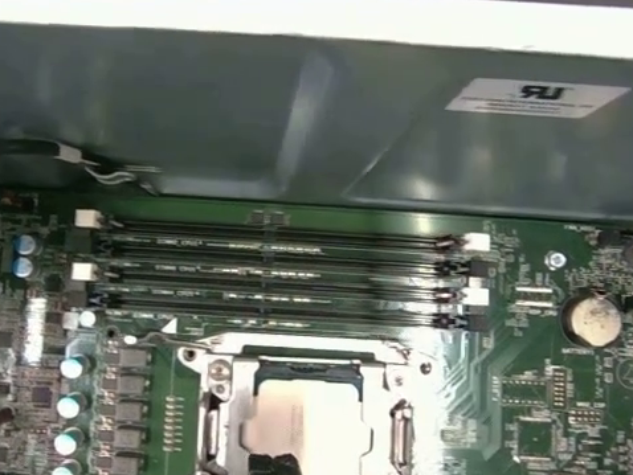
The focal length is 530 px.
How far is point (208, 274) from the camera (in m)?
0.210
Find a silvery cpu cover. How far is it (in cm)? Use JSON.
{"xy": [396, 435], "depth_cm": 20.1}
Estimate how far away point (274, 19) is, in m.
0.066
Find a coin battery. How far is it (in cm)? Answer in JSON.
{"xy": [592, 319], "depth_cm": 20.6}
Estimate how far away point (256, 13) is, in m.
0.066
